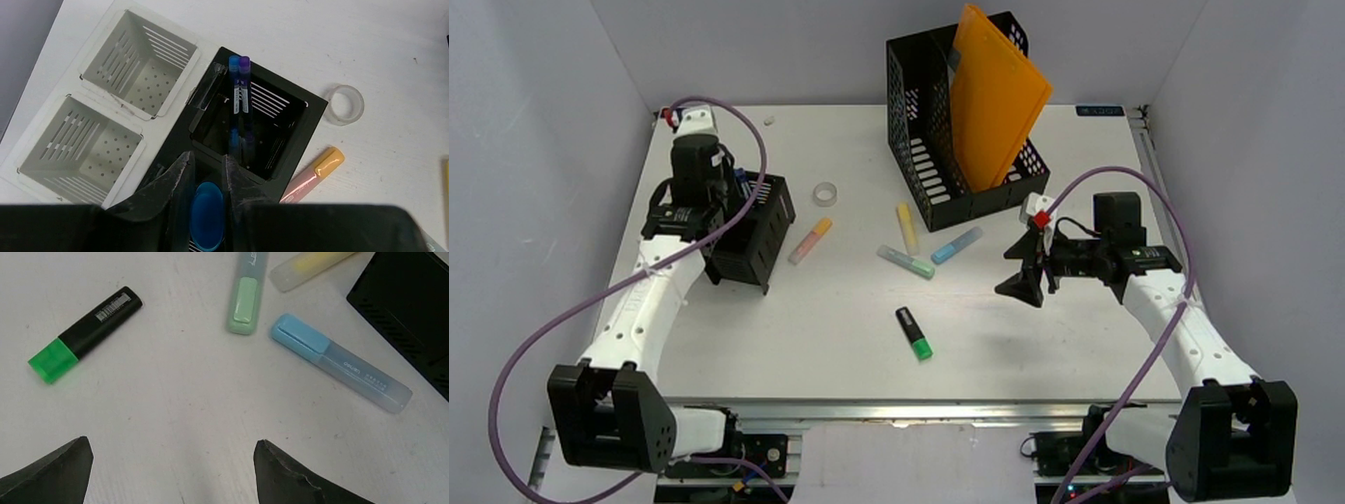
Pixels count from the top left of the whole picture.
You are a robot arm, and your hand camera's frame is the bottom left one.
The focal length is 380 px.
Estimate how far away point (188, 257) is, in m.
0.340
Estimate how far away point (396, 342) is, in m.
0.302
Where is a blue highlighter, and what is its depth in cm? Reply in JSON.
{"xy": [340, 361], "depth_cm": 29.2}
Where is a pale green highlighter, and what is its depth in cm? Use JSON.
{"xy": [246, 281], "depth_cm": 31.2}
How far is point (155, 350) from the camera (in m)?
0.318
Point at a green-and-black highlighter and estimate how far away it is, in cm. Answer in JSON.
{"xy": [84, 334], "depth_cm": 30.8}
